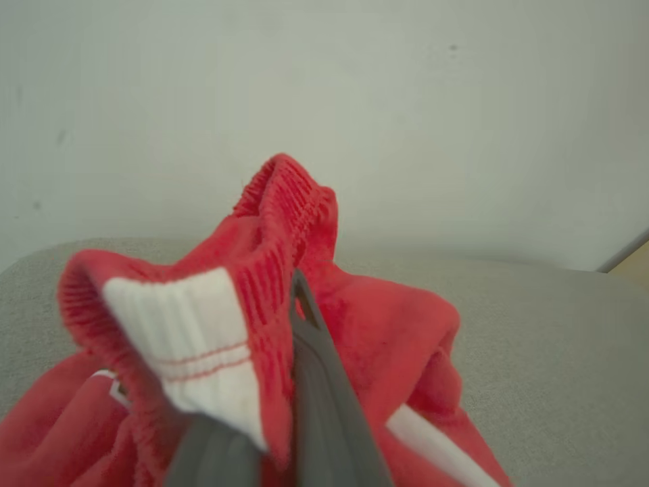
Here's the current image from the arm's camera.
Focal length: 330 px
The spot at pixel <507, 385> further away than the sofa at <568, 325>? no
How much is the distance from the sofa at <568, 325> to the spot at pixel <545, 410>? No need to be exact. approximately 13 cm
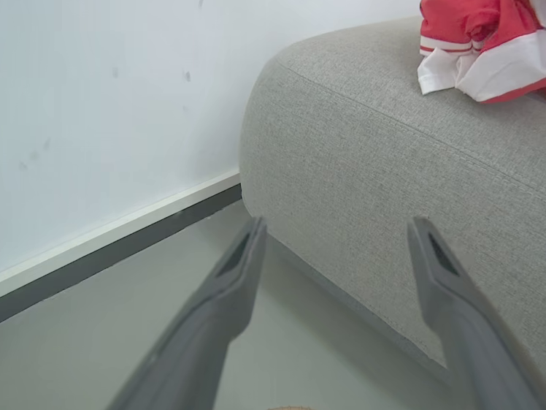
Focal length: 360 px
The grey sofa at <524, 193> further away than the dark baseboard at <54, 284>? no
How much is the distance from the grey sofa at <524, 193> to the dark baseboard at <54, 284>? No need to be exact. approximately 56 cm
